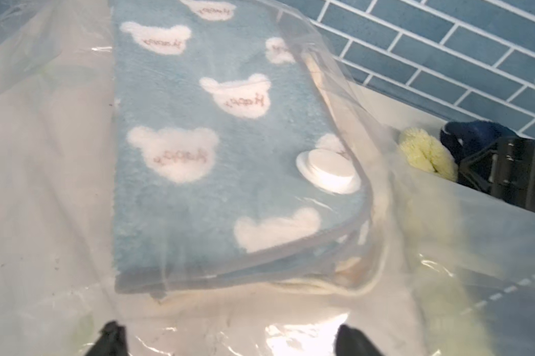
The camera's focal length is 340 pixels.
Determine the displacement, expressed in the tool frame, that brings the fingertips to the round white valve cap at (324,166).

right: 0.083 m, then down: 0.068 m, then forward: 0.198 m

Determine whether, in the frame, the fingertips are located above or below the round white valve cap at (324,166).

below

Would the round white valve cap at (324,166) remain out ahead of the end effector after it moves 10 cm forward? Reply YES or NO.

YES

